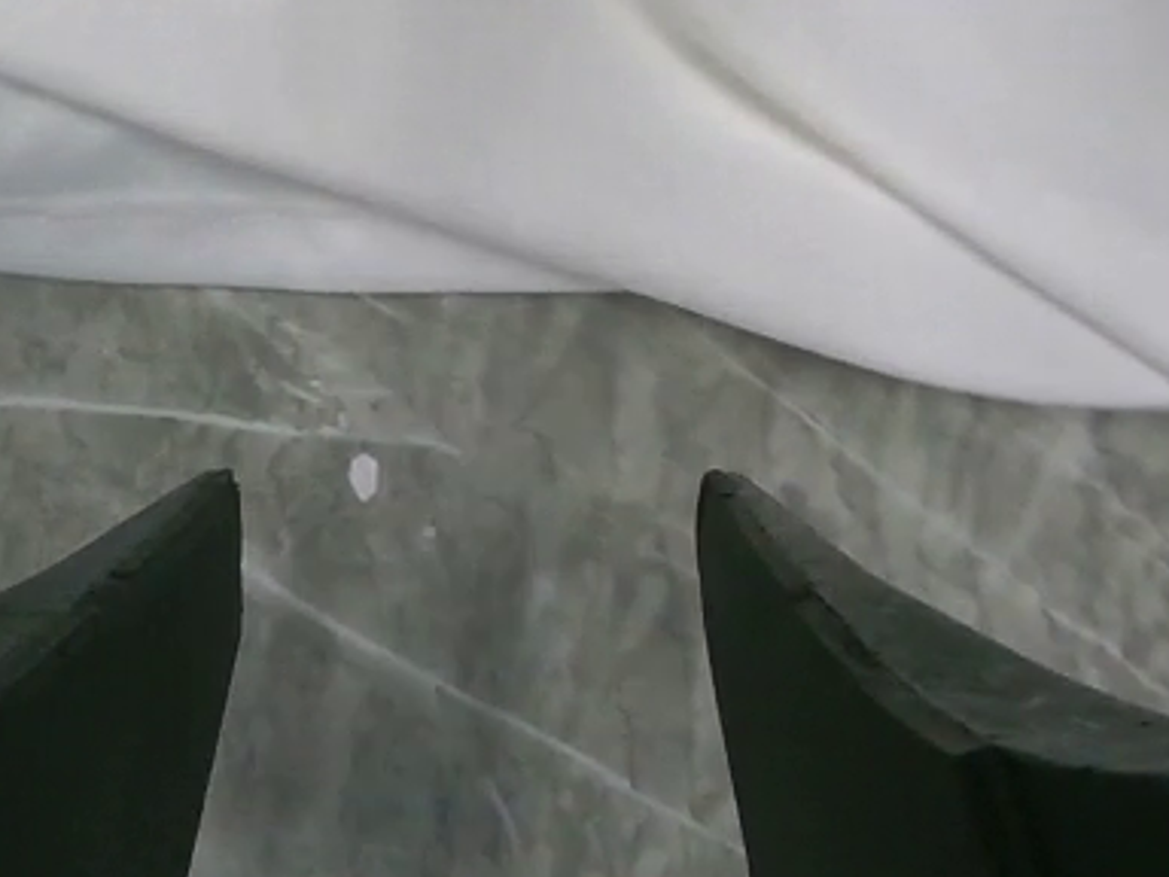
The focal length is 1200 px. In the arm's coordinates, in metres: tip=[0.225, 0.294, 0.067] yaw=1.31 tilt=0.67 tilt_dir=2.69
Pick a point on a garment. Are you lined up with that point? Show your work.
Garment: at (954, 7)
Spot straight below the gripper: (431, 389)
Gap right in the picture ≈ 0.088 m
Gap up in the picture ≈ 0.063 m
Picture right, in the arm's axes = (cos(yaw), sin(yaw)) = (cos(1.31), sin(1.31)) = (0.258, 0.966)
Picture up, in the arm's axes = (-sin(yaw), cos(yaw)) = (-0.966, 0.258)
Move = gap right × picture right + gap up × picture up = 0.088 × (0.258, 0.966) + 0.063 × (-0.966, 0.258) = (-0.038, 0.101) m
Target = tip + move = (0.225, 0.294) + (-0.038, 0.101) = (0.187, 0.395) m
Length of the move = √((-0.038)² + 0.101²) = 0.108 m
Lined up (within 0.02 m)? 0.108 ≥ 0.02, so no
